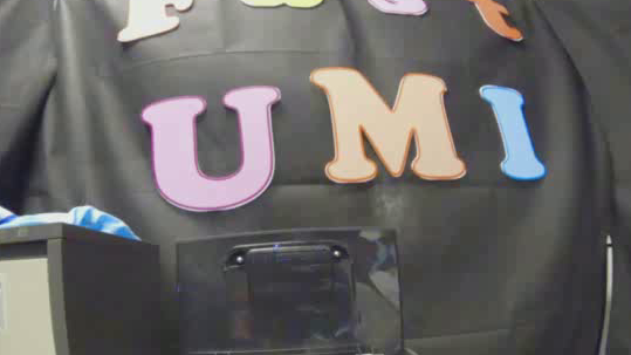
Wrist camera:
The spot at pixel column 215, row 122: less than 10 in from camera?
No

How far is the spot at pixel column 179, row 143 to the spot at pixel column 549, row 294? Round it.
I'd say 38 in.

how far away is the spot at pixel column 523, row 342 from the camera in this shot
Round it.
The spot at pixel column 523, row 342 sits about 29 in away.

